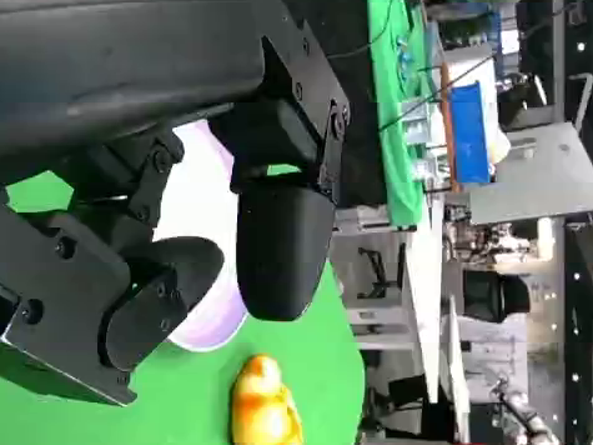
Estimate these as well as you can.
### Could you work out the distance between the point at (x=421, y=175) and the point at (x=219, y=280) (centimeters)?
Roughly 78.5 centimeters in a straight line.

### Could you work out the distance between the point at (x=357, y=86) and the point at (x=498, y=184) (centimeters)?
Roughly 69.1 centimeters in a straight line.

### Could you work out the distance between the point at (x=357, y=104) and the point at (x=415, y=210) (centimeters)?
Roughly 27.2 centimeters in a straight line.

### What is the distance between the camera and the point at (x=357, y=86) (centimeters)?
About 99.8 centimeters from the camera.

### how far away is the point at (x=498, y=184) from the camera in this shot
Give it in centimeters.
Roughly 147.6 centimeters from the viewpoint.

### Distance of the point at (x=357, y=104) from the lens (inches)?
40.0 inches from the camera.

